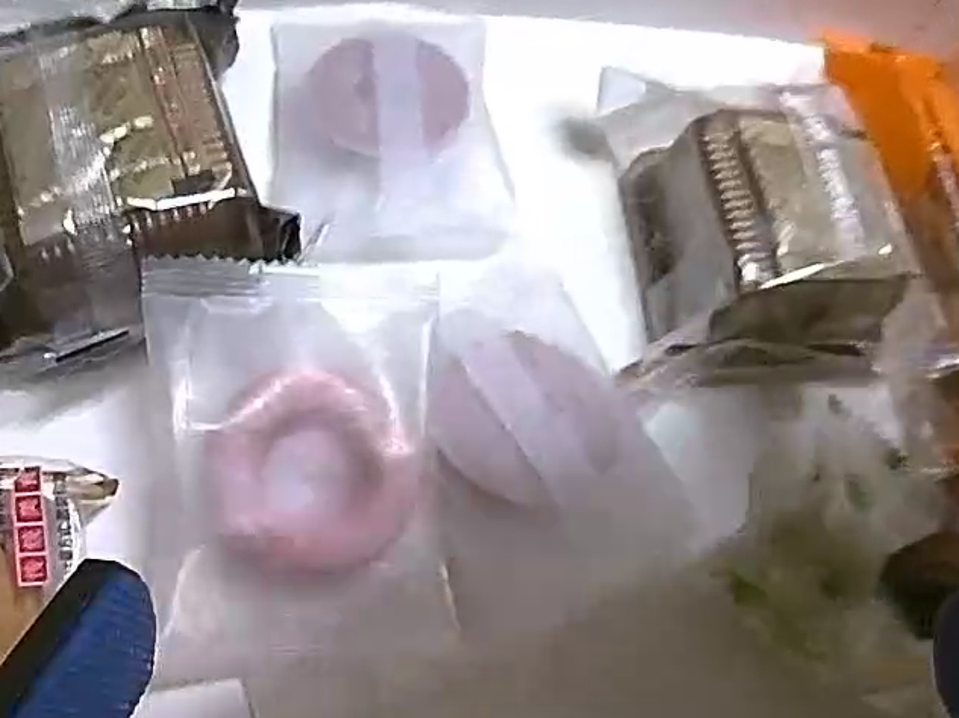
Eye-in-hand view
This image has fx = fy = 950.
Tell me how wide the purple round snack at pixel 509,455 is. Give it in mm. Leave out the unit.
44
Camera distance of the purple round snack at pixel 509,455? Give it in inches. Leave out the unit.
8.0
